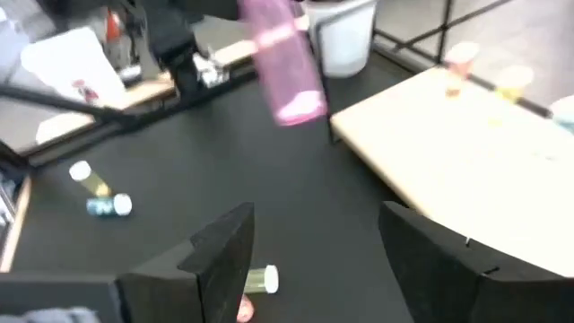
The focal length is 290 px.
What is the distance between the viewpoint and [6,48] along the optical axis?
3.34 metres

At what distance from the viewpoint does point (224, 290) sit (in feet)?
0.23

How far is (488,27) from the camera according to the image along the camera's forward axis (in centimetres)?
213.0

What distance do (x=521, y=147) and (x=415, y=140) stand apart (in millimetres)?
112

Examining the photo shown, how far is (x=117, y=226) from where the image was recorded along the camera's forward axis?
0.42 metres

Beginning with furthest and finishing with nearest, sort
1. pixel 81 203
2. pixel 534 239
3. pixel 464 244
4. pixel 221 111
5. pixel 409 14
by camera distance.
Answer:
pixel 409 14 > pixel 221 111 > pixel 81 203 > pixel 534 239 > pixel 464 244

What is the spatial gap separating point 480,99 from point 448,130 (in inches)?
3.04

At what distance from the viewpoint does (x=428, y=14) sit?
8.032 feet

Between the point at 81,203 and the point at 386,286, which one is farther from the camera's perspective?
the point at 81,203

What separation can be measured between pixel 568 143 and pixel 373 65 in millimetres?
340

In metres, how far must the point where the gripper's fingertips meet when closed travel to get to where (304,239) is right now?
0.25

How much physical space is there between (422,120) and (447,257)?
0.35m

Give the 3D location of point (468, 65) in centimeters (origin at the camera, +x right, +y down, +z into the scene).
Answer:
(23.5, -12.7, 37.4)

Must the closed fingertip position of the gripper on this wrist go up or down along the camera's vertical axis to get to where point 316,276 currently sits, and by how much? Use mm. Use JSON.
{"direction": "down", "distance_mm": 108}

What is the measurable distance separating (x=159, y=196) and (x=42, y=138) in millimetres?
371

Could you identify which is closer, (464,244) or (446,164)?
(464,244)

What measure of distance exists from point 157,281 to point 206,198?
39.9 cm

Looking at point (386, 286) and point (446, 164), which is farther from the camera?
point (446, 164)

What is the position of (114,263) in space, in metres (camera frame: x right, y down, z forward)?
(-0.232, 0.134, 0.383)

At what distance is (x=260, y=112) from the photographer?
0.54 m

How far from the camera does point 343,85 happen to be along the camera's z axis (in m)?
0.55

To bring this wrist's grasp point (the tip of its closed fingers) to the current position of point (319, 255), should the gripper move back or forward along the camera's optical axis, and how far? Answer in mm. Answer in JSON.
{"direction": "forward", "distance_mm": 226}

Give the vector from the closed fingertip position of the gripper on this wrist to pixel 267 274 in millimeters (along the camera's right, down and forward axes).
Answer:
(-33, 102, 204)

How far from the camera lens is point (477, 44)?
202.2cm

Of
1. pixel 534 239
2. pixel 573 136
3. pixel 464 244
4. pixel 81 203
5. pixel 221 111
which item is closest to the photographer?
pixel 464 244

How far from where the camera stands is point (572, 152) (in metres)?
0.31

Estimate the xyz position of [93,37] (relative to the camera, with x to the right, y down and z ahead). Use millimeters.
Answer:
(-1331, -858, 1957)
